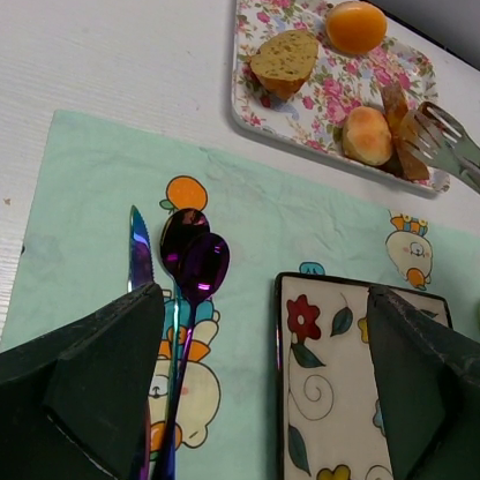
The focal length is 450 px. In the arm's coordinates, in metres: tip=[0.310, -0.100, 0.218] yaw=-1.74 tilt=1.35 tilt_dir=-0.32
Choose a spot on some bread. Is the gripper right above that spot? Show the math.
Bread: pixel (282, 65)
Going straight down, the gripper lands at: (110, 370)
Error right in the image ≈ 0.104 m
Error up in the image ≈ 0.289 m
Image right, in the arm's axes = (cos(yaw), sin(yaw)) = (cos(-1.74), sin(-1.74)) = (-0.168, -0.986)
Image up, in the arm's axes = (-sin(yaw), cos(yaw)) = (0.986, -0.168)
Move = error right × image right + error up × image up = 0.104 × (-0.168, -0.986) + 0.289 × (0.986, -0.168) = (0.267, -0.151) m
New position = tip + move = (0.310, -0.100) + (0.267, -0.151) = (0.577, -0.251) m
Length of the move = √(0.267² + (-0.151)²) = 0.307 m
Lined up (within 0.02 m)? 0.307 ≥ 0.02, so no
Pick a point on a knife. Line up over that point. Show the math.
Knife: pixel (141, 259)
Going straight down, the gripper lands at: (110, 370)
Error right in the image ≈ 0.009 m
Error up in the image ≈ 0.083 m
Image right, in the arm's axes = (cos(yaw), sin(yaw)) = (cos(-1.74), sin(-1.74)) = (-0.168, -0.986)
Image up, in the arm's axes = (-sin(yaw), cos(yaw)) = (0.986, -0.168)
Move = error right × image right + error up × image up = 0.009 × (-0.168, -0.986) + 0.083 × (0.986, -0.168) = (0.080, -0.023) m
New position = tip + move = (0.310, -0.100) + (0.080, -0.023) = (0.390, -0.123) m
Length of the move = √(0.080² + (-0.023)²) = 0.083 m
Already lined up (within 0.02 m)? 0.083 ≥ 0.02, so no
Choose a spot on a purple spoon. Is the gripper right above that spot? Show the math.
Purple spoon: pixel (204, 262)
Going straight down, the gripper lands at: (110, 370)
Error right in the image ≈ 0.051 m
Error up in the image ≈ 0.082 m
Image right, in the arm's axes = (cos(yaw), sin(yaw)) = (cos(-1.74), sin(-1.74)) = (-0.168, -0.986)
Image up, in the arm's axes = (-sin(yaw), cos(yaw)) = (0.986, -0.168)
Move = error right × image right + error up × image up = 0.051 × (-0.168, -0.986) + 0.082 × (0.986, -0.168) = (0.072, -0.064) m
New position = tip + move = (0.310, -0.100) + (0.072, -0.064) = (0.382, -0.164) m
Length of the move = √(0.072² + (-0.064)²) = 0.096 m
Lined up (within 0.02 m)? 0.096 ≥ 0.02, so no
